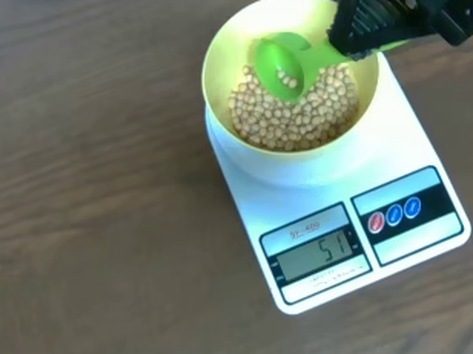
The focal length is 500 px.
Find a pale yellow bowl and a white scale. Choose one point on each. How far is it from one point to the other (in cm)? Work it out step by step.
Pale yellow bowl: pixel (298, 14), depth ≈ 35.0 cm
White scale: pixel (346, 230), depth ≈ 36.2 cm
Difference in the image plane ≈ 15.6 cm
Depth difference = 36.2 - 35.0 = 1.2 cm
Distance = sqrt(difference in the image plane^2 + depth difference^2) = sqrt(15.6^2 + 1.2^2) = 15.6 cm
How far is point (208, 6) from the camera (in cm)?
44.7
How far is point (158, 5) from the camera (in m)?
0.45
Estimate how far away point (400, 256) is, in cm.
35.9
